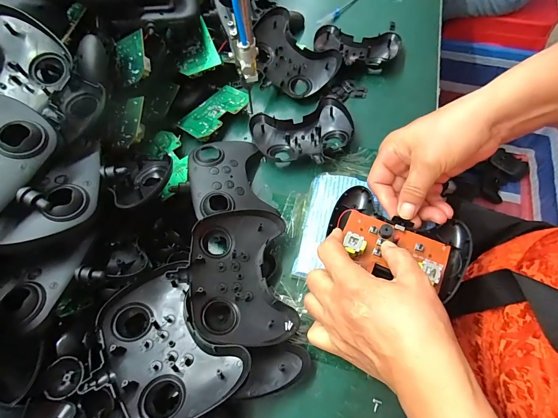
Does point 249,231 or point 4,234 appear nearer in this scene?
point 4,234

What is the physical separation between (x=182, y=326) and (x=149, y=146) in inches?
8.70

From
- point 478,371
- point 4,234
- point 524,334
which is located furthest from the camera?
point 478,371

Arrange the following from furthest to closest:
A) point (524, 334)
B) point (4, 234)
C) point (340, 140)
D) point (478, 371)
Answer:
point (340, 140) > point (478, 371) > point (524, 334) > point (4, 234)

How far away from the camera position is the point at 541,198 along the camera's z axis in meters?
1.08

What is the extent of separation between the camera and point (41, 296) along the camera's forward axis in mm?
243

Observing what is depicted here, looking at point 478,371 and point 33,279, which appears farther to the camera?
point 478,371

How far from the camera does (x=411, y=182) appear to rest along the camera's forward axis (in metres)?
0.28

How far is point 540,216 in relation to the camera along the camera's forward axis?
1099 millimetres

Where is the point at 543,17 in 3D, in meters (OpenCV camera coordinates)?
(0.781, -0.567, 0.933)

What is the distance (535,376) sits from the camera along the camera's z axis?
0.24 meters

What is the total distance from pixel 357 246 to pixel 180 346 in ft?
0.56

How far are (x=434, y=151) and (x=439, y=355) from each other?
155mm

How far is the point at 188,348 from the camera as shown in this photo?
0.26 metres

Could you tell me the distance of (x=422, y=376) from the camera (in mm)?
193

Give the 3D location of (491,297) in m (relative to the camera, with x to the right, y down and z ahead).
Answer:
(0.205, 0.086, 0.305)

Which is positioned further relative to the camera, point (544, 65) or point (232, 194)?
point (232, 194)

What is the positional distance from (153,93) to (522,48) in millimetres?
1111

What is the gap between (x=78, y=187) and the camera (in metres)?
0.26

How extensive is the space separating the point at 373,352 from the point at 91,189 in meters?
0.26

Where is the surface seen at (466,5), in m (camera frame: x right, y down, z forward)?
(0.541, -0.587, 0.911)

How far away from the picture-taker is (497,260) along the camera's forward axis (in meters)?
0.36

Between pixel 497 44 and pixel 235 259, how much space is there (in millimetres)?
1123
